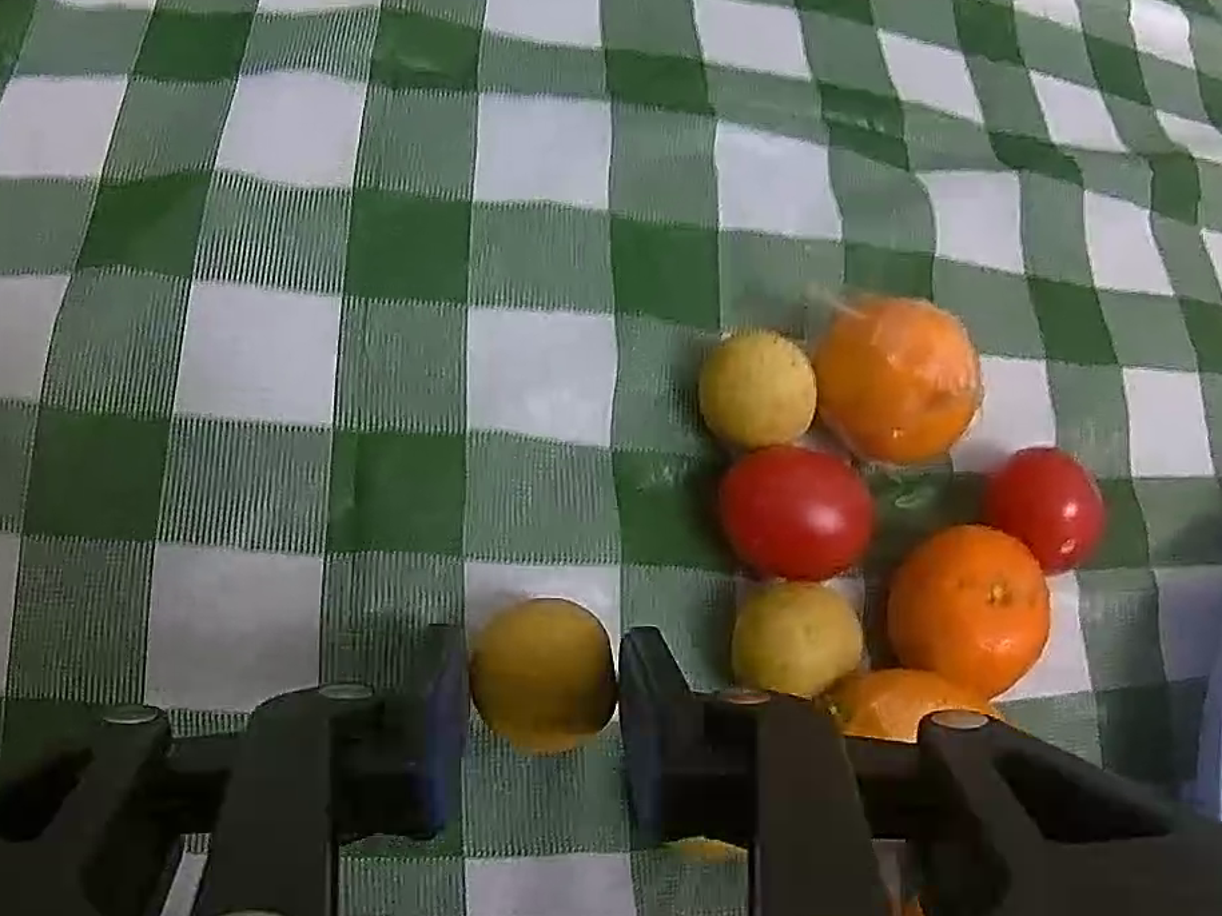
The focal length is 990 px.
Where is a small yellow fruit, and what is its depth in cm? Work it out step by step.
Pixel: (544, 674)
Edges: (542, 598), (542, 755)
Apparent size = 755 - 598 = 157 px
Actual size ≈ 2.4 cm
Depth = focal length · actual size / apparent size = 990 · 2.4 / 157 = 15.1 cm
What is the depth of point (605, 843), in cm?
17.8
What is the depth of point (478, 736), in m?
0.18
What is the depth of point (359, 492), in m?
0.19
